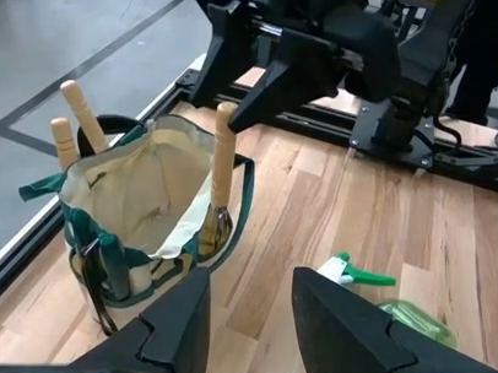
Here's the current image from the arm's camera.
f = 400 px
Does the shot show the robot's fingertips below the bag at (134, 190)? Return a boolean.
True
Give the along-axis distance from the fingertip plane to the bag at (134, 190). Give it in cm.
34.9
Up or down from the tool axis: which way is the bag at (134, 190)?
down
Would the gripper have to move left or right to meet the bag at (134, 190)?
left
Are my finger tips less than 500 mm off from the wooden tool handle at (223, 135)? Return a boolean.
True
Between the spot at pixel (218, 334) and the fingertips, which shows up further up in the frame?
The fingertips
